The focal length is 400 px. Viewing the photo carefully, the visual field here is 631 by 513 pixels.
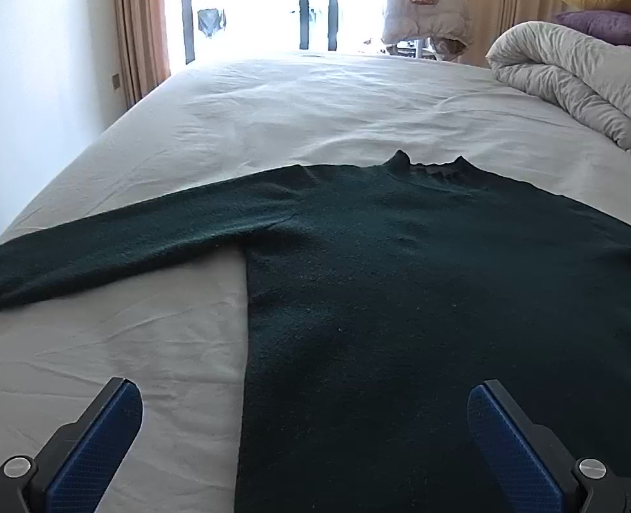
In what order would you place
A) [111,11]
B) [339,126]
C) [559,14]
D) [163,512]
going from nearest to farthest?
[163,512] → [339,126] → [559,14] → [111,11]

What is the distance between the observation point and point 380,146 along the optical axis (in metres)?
0.74

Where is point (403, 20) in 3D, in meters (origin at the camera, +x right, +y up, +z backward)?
(0.519, 1.384, -1.996)

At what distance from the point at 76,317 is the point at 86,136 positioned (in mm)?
1749

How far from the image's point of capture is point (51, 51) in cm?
121.6

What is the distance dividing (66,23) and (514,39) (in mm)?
1920

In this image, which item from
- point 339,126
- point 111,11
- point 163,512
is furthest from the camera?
point 111,11

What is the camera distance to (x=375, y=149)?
726 mm

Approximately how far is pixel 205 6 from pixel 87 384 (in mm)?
2738

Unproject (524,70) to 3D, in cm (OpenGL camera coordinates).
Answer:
(86.1, 77.0, -134.5)

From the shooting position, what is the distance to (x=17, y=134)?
3.579ft

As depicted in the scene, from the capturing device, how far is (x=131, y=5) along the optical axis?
1.77m

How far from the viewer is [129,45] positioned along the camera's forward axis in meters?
1.93

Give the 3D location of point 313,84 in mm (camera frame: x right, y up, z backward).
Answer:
(-3, 512, -1111)

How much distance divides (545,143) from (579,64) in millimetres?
514

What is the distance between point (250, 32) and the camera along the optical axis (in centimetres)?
241.1

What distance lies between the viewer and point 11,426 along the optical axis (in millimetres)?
174

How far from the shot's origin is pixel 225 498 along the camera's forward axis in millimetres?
165

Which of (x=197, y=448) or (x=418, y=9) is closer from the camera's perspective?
(x=197, y=448)

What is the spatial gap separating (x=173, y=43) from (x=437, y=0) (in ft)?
5.33

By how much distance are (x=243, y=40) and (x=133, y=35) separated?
81.6 cm

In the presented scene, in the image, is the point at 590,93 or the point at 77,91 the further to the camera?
the point at 77,91

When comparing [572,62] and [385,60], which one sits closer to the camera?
[572,62]
